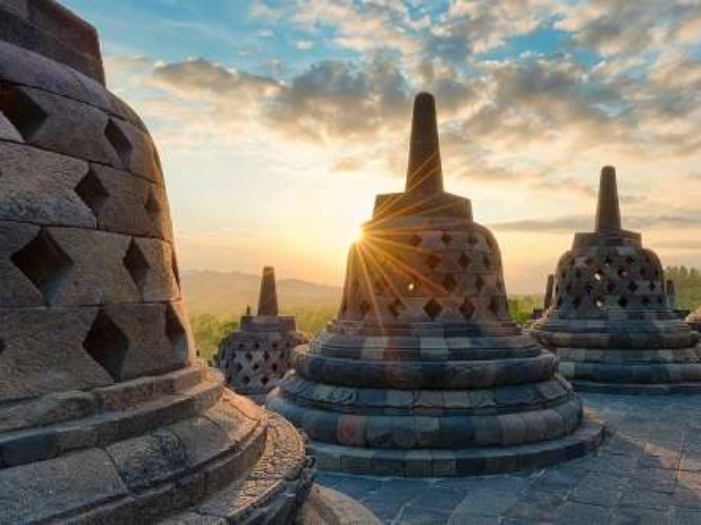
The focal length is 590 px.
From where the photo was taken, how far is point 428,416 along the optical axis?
21.0 ft

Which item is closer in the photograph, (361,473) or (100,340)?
(100,340)

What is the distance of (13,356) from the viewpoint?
99.5 inches

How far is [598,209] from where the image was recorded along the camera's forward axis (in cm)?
1224

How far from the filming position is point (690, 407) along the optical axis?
885 centimetres

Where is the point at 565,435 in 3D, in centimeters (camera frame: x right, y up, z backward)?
(247, -199, -655)

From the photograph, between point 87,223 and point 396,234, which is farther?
point 396,234

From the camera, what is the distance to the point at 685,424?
25.0ft

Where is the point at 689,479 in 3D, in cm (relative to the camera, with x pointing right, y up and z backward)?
(322, -207, -530)

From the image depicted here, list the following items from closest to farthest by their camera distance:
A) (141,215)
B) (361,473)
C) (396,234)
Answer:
(141,215) → (361,473) → (396,234)

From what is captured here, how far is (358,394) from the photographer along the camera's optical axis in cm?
681

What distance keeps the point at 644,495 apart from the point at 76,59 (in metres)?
5.35

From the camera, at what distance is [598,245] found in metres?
11.7

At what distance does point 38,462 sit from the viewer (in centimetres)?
245

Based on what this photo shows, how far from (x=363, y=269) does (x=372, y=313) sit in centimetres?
67

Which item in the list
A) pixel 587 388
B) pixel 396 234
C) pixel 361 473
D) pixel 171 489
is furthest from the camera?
pixel 587 388

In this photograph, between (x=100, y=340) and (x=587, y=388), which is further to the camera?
(x=587, y=388)

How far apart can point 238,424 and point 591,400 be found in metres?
7.95

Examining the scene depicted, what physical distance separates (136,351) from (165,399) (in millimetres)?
273

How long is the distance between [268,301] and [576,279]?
8618 mm

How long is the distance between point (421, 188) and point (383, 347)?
224 centimetres

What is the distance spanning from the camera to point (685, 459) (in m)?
5.96

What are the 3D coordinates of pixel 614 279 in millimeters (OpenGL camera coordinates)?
(5335, -335, -11417)
